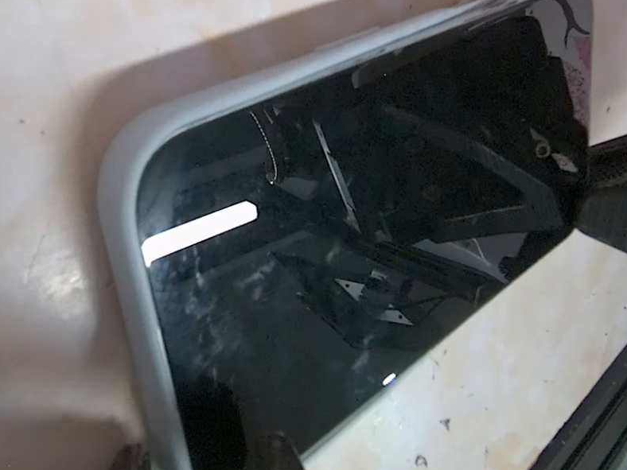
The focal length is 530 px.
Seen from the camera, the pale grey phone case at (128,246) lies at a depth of 3.0 inches.
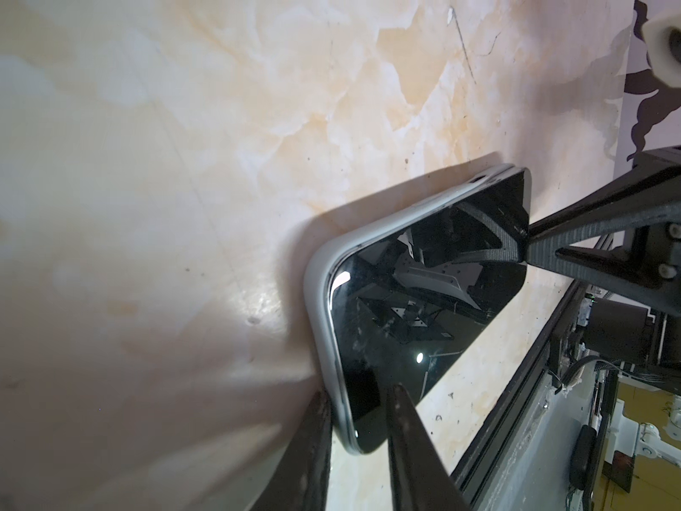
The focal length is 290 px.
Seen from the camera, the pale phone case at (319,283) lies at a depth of 3.2 inches.
